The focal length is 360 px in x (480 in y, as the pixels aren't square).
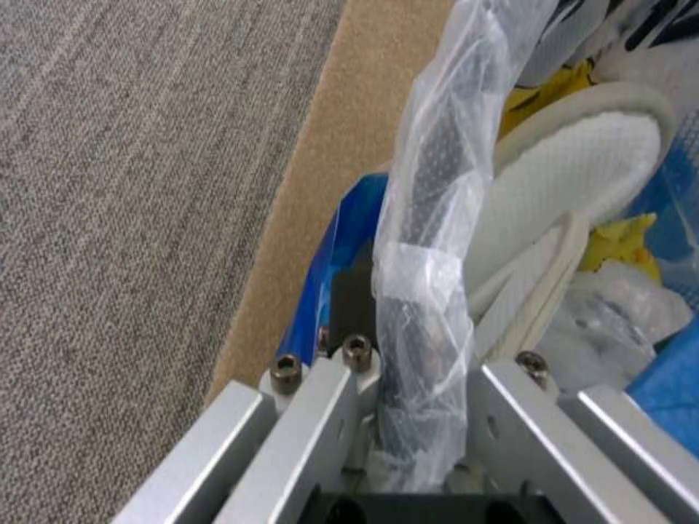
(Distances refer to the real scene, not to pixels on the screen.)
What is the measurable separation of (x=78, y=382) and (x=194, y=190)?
0.18 m

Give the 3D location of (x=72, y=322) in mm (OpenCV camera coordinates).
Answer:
(-258, 40, 329)

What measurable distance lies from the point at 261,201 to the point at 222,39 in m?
0.17

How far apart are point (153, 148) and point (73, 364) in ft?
0.60

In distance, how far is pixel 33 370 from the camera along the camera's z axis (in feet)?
1.03

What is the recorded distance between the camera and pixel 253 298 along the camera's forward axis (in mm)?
372

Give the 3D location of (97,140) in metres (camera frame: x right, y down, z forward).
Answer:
(-0.268, -0.100, 0.377)

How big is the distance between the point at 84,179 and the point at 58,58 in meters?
0.12

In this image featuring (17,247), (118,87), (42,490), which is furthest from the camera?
(118,87)

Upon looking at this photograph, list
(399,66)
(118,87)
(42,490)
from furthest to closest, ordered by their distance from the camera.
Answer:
1. (399,66)
2. (118,87)
3. (42,490)

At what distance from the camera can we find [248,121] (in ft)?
1.41

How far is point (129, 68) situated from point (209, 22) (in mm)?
105

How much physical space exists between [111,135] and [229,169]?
12.5 centimetres

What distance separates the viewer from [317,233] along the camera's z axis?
40.8 cm

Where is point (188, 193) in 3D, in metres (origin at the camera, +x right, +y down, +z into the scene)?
(-0.176, -0.059, 0.390)

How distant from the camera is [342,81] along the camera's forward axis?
18.41 inches

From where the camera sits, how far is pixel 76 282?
1.112 feet

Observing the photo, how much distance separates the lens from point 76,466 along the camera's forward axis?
0.30 m

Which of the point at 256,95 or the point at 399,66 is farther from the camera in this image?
the point at 399,66

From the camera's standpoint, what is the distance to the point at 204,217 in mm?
388

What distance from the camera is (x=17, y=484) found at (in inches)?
11.47

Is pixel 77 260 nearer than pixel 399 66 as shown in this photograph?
Yes
